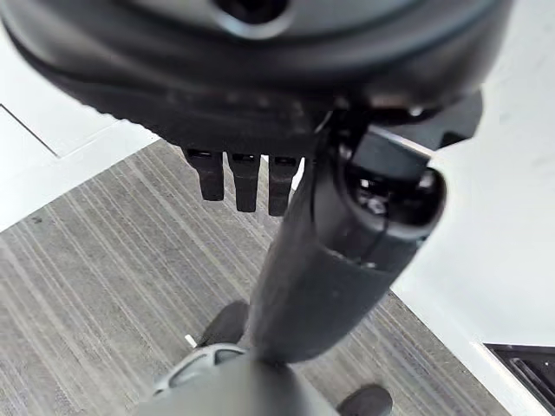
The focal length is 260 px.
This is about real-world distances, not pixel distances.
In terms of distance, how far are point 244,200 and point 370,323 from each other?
0.586 metres

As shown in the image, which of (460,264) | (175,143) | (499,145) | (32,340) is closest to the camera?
(175,143)

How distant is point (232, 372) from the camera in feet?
0.304

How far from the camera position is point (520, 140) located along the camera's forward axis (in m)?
0.247

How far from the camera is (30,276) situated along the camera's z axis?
579mm

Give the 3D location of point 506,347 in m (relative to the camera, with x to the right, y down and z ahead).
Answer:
(0.400, 0.238, 0.478)

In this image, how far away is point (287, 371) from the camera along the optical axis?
8.4 cm

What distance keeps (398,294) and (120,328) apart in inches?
25.58

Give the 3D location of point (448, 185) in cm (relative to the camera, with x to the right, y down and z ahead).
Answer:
(20.9, -4.2, 34.4)

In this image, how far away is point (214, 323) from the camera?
59.1 cm

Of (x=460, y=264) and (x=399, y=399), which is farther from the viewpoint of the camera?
(x=399, y=399)

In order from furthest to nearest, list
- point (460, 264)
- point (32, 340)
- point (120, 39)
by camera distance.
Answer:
point (32, 340) → point (460, 264) → point (120, 39)

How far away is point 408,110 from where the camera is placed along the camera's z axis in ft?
0.165

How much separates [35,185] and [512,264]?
2.917ft

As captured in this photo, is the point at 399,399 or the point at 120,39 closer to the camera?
the point at 120,39

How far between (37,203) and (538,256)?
0.934m

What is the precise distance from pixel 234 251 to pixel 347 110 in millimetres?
628

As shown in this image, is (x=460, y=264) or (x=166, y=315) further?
(x=166, y=315)

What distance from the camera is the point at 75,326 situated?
56.1cm

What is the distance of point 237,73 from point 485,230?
40.5cm

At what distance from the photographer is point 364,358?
1.982 feet

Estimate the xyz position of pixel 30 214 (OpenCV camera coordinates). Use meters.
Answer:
(-0.610, -0.008, 0.622)

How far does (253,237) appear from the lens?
0.673m
